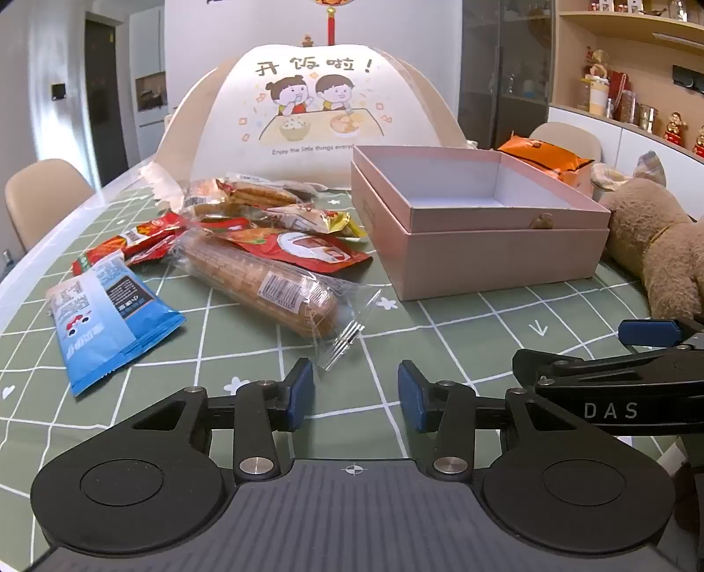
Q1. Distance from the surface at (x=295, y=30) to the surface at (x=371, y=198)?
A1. 1853 millimeters

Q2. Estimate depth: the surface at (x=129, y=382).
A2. 158 millimeters

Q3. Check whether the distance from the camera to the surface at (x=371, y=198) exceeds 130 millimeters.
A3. yep

